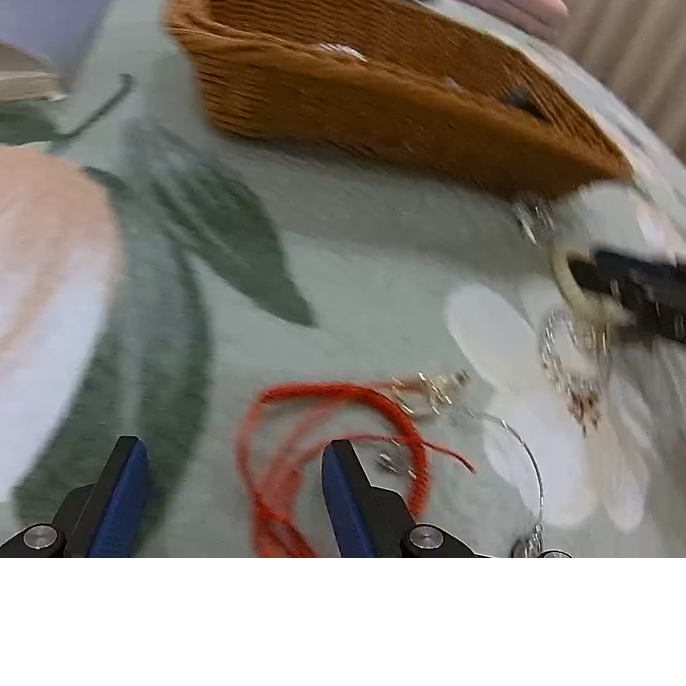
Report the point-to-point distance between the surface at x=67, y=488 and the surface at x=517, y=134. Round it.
0.23 m
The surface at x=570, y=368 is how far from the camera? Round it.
0.20 m
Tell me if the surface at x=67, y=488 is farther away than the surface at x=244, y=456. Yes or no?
No
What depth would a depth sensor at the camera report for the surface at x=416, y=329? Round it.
0.17 m
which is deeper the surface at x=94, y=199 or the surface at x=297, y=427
The surface at x=94, y=199
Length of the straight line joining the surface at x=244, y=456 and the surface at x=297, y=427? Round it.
0.02 m
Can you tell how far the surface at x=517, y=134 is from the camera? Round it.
0.21 m
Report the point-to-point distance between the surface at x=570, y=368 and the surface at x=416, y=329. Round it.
0.09 m
